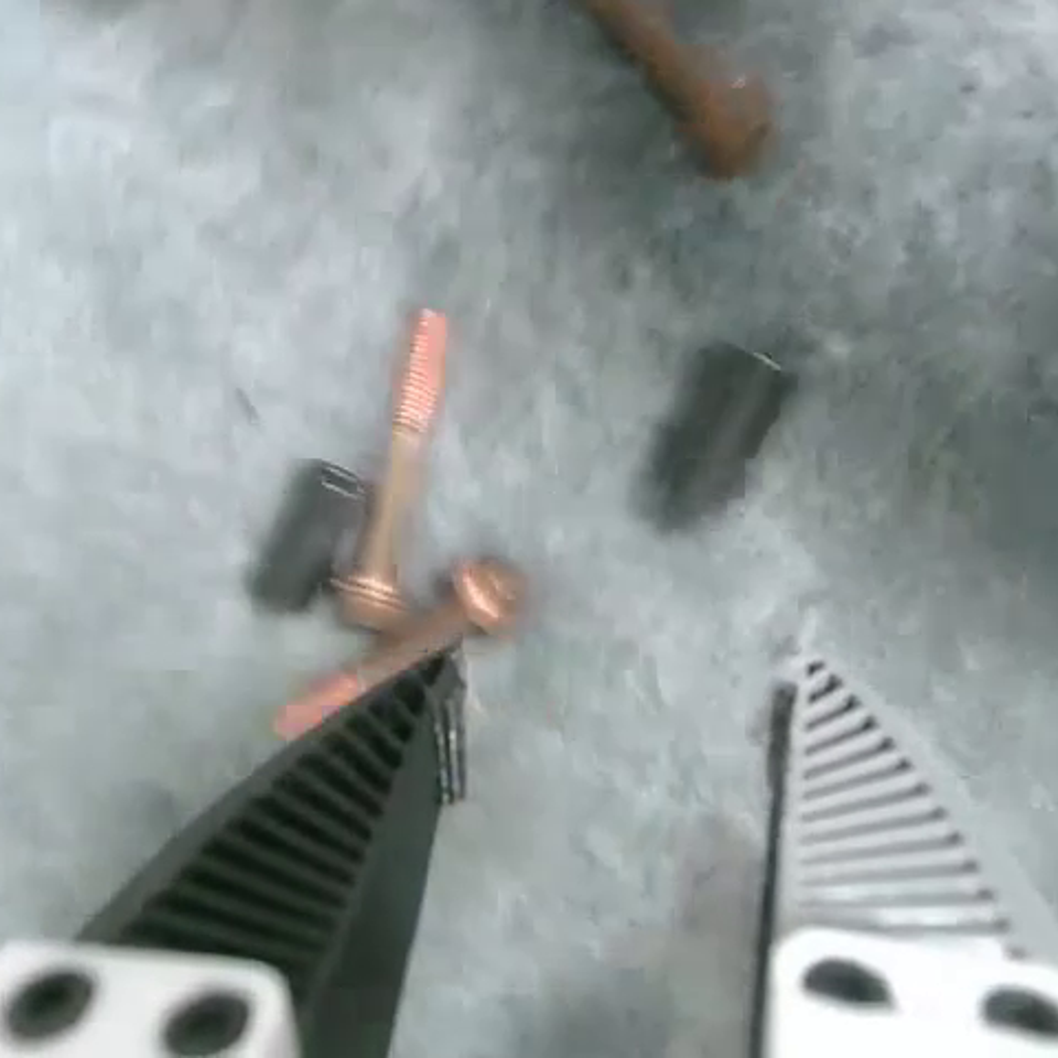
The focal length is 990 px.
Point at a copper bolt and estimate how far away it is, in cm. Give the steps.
Location: (373, 600)
Edge pixels: (365, 626), (415, 325)
Size in the image = √((415 - 365)² + (626 - 325)²) = 305 px
True size ≈ 7.4 cm
Depth = focal length × true size / size in the image = 990 × 7.4 / 305 = 24.0 cm
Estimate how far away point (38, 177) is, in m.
0.263
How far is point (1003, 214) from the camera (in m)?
0.198
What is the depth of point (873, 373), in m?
0.207
